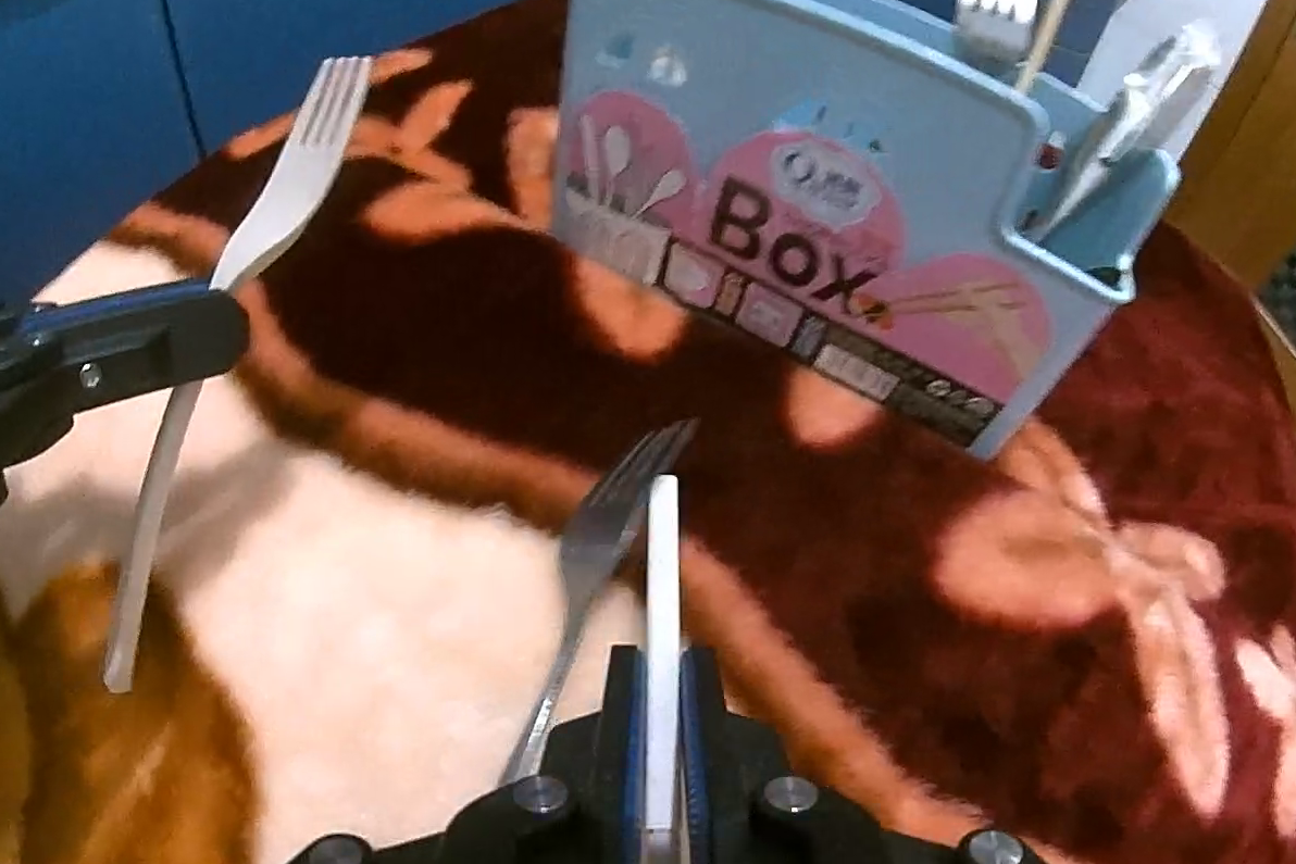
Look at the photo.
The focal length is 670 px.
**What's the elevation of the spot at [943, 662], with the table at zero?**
Approximately 0.0 centimetres

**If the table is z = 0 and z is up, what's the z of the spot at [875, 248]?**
Approximately 4.8 centimetres

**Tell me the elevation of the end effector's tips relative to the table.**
Approximately 2.4 centimetres

